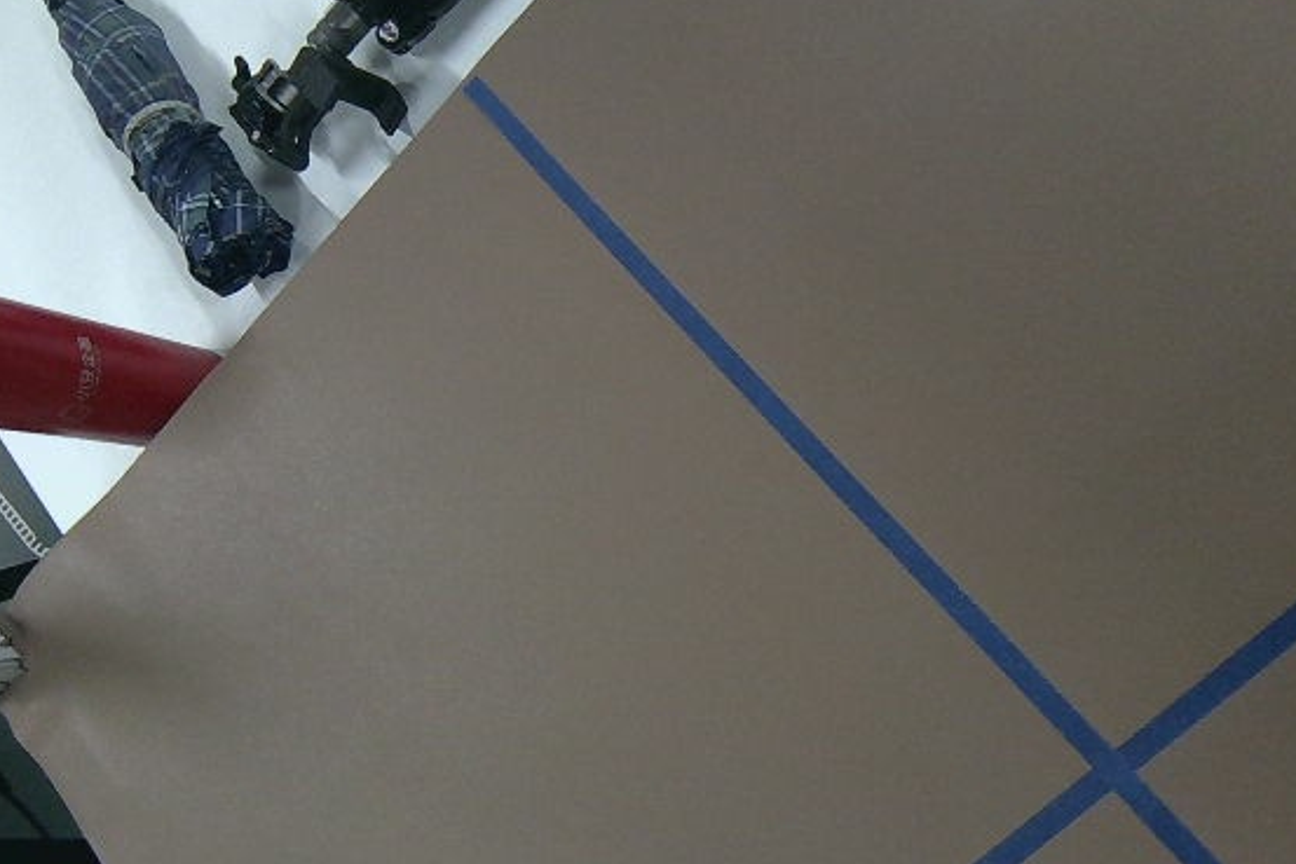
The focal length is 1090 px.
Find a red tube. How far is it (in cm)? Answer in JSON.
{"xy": [29, 364], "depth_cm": 51.6}
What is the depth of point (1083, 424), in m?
0.41
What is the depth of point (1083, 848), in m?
0.40
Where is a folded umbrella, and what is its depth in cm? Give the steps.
Position in the image: (169, 132)
Endpoints: (123, 151), (197, 102)
Apparent size = sqrt((197 - 123)**2 + (151 - 102)**2) = 89 px
Physical size ~ 5.1 cm
Distance from the camera = focal length * physical size / apparent size = 1090 * 5.1 / 89 = 62.5 cm
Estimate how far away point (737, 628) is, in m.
0.45
